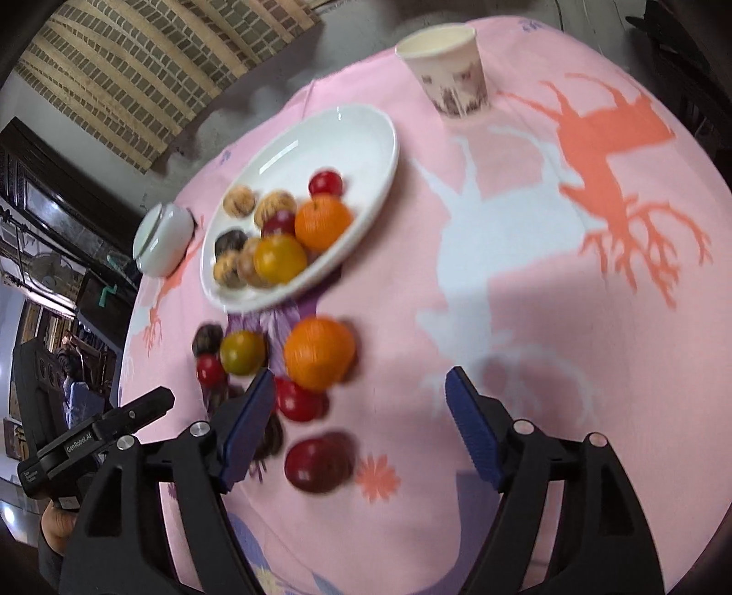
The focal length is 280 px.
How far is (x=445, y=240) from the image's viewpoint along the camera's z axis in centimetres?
18.2

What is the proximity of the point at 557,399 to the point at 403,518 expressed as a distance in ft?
0.365

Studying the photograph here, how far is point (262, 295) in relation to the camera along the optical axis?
0.241 meters

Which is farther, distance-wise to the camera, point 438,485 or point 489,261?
point 489,261

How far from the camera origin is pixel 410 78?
0.263 meters

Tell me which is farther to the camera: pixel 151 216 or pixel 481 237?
pixel 151 216

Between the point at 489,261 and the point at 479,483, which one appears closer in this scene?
the point at 479,483

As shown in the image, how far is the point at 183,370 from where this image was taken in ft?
0.952

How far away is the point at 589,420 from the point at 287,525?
0.709ft

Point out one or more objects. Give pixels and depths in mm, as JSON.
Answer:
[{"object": "paper cup", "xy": [450, 69], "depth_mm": 155}, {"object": "dark red fruit", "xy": [317, 462], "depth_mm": 143}, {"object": "white oval plate", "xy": [361, 137], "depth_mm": 256}, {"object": "white lidded jar", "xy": [163, 240], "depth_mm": 368}, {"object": "green-yellow fruit", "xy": [243, 353], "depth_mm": 207}]

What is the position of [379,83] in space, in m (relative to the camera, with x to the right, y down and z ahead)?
(0.022, -0.282, 0.289)

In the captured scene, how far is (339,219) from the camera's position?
196 millimetres

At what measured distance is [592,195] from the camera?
0.417 feet

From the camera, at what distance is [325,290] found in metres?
0.220

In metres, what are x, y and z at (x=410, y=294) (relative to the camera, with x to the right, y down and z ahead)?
(0.031, -0.003, 0.183)

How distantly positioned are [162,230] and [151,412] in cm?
34.2

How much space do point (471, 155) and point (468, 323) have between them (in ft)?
0.443

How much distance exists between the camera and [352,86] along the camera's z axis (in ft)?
1.055
